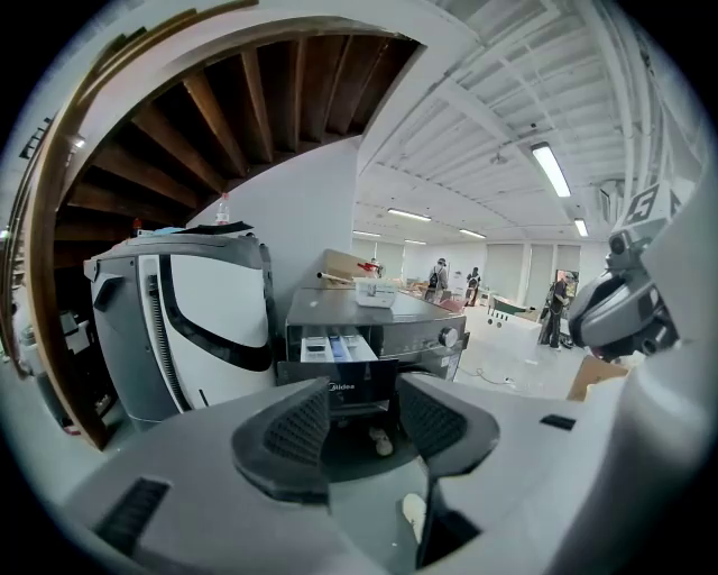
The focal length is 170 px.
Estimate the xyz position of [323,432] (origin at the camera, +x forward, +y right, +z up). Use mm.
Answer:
(95, -27, -98)

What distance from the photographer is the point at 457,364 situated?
0.572 meters

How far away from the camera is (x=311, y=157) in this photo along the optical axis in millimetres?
1469

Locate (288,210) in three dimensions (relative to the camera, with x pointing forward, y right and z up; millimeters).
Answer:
(1524, -735, 802)

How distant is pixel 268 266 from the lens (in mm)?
1274

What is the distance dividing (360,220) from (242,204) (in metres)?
3.999

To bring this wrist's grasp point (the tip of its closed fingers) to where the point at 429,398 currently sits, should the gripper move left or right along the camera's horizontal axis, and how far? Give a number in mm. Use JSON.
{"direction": "right", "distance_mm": 26}

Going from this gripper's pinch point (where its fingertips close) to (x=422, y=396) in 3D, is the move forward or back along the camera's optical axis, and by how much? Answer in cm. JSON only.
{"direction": "back", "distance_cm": 3.0}

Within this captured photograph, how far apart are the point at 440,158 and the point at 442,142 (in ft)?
1.259

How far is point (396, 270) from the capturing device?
625.8cm

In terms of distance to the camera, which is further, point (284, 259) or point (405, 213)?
point (405, 213)

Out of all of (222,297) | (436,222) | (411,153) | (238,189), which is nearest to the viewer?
(222,297)

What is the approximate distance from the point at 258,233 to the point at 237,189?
0.496 m

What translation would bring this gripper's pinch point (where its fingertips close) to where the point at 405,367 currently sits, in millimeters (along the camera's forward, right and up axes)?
(357, 119, -175)

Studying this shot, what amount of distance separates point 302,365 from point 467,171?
3.198 meters

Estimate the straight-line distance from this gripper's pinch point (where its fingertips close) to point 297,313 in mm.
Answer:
392

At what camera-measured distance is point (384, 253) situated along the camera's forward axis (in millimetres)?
6029

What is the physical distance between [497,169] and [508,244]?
4.159 metres

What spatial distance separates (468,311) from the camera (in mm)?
3015

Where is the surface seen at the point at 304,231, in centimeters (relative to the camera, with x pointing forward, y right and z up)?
(164.0, -59.5, 60.5)

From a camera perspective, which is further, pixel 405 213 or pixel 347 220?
pixel 405 213

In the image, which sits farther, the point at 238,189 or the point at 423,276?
the point at 423,276

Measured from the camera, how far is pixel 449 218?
13.870ft

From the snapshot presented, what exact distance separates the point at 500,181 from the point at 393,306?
3164mm

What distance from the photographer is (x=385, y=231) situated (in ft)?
18.009

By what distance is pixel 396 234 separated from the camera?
5.559 metres

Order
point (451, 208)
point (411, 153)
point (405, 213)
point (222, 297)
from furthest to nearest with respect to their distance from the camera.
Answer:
point (405, 213)
point (451, 208)
point (411, 153)
point (222, 297)
